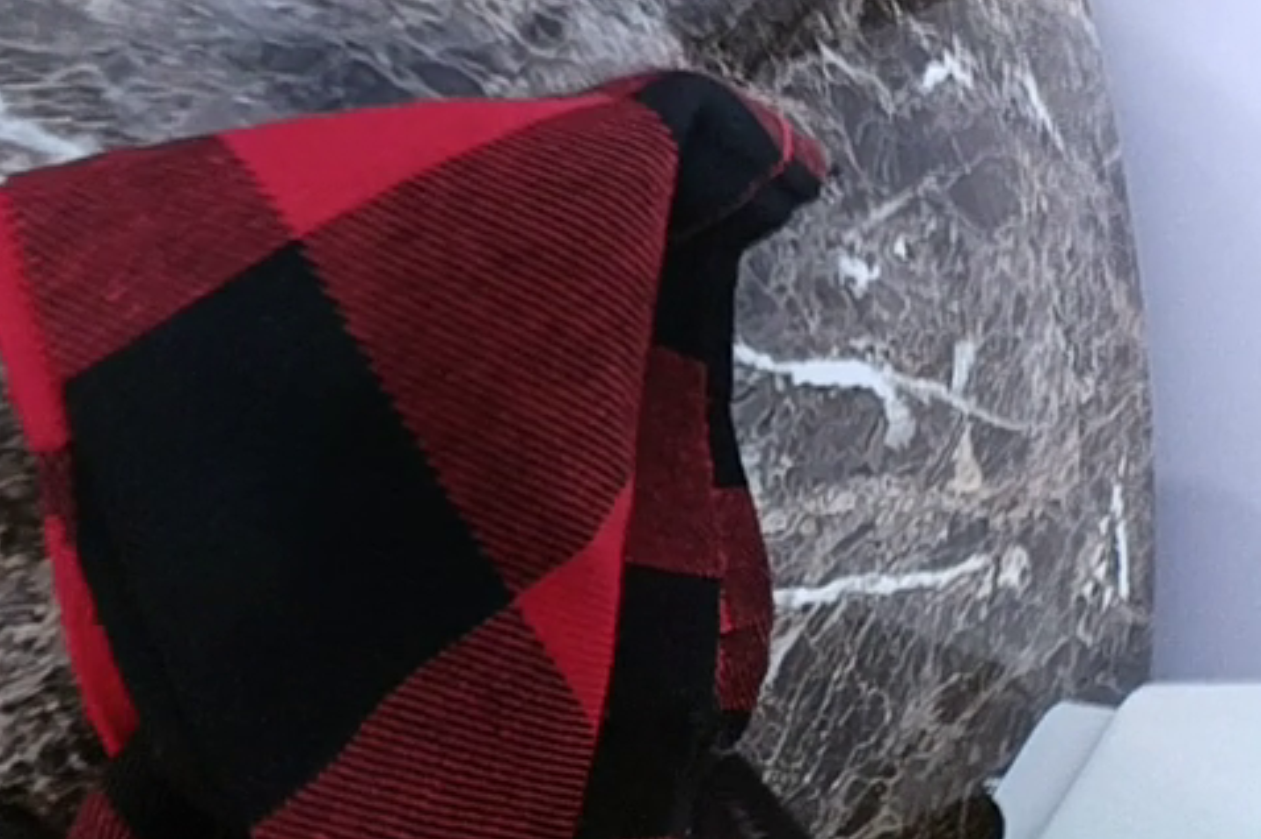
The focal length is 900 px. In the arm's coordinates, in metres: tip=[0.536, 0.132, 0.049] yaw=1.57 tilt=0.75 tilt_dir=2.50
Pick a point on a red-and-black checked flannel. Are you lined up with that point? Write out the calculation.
Red-and-black checked flannel: pixel (368, 381)
Spot straight below the gripper: (510, 789)
Offset right in the image ≈ -0.021 m
Offset up in the image ≈ 0.045 m
Image right, in the arm's axes = (cos(yaw), sin(yaw)) = (cos(1.57), sin(1.57)) = (0.001, 1.000)
Image up, in the arm's axes = (-sin(yaw), cos(yaw)) = (-1.000, 0.001)
Move = offset right · image right + offset up · image up = -0.021 · (0.001, 1.000) + 0.045 · (-1.000, 0.001) = (-0.045, -0.021) m
Target = tip + move = (0.536, 0.132) + (-0.045, -0.021) = (0.491, 0.111) m
Distance to move = √((-0.045)² + (-0.021)²) = 0.050 m
Lined up (within 0.02 m)? 0.050 ≥ 0.02, so no
